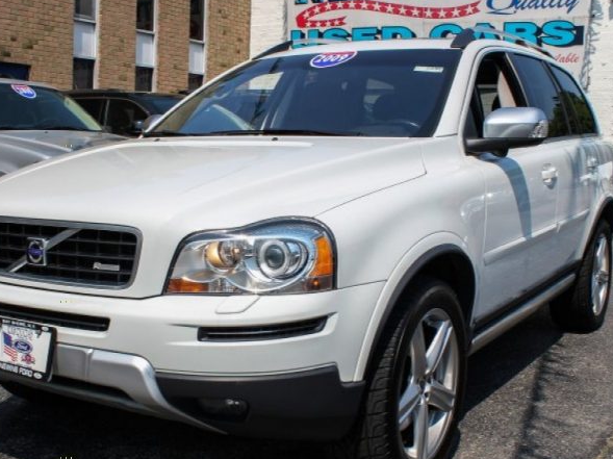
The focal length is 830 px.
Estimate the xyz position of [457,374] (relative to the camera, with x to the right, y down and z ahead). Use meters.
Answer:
(0.60, 0.58, 3.34)

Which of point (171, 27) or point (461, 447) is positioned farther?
point (171, 27)

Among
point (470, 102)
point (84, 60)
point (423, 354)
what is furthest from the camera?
point (84, 60)

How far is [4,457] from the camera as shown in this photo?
334 cm

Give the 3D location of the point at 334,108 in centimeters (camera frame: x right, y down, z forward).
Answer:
(13, -57, 392)

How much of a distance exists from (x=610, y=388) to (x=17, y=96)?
5772mm

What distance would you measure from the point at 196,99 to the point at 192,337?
2.28 metres

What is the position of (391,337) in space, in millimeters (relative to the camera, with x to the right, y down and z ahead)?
(292, 371, 2843)

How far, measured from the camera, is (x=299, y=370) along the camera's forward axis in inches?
101

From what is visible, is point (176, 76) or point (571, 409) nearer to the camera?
point (571, 409)

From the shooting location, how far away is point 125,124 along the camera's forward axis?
10.2m

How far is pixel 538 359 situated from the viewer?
5025mm

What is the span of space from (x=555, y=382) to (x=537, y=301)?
0.49 metres

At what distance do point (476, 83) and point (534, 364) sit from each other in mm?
1842

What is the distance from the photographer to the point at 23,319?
2836 millimetres

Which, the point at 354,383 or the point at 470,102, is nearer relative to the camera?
the point at 354,383

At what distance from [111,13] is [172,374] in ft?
47.7

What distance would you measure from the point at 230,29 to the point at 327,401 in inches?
681

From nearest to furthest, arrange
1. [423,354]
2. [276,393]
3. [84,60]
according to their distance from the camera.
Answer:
[276,393] < [423,354] < [84,60]

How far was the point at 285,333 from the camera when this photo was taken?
2552mm

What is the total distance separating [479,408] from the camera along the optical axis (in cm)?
411

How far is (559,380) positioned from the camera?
4.61 meters

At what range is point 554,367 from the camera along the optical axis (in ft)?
16.0
